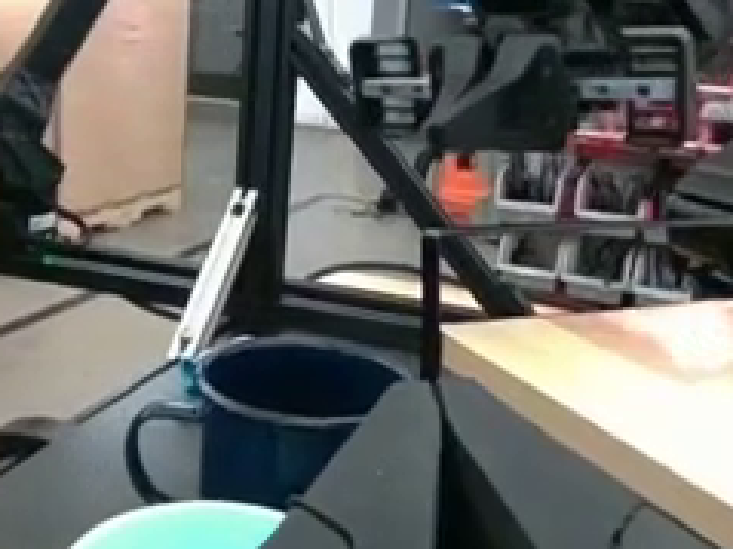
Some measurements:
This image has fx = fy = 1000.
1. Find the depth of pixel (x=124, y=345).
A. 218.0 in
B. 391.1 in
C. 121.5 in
C.
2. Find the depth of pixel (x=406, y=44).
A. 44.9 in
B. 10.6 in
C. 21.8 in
C.
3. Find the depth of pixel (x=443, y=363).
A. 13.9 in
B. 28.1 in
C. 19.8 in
A.
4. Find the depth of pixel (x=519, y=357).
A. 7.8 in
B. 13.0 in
B.
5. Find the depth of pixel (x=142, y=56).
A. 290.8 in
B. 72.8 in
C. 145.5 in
C.
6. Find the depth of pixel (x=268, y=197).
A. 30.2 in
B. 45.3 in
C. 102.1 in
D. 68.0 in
A.
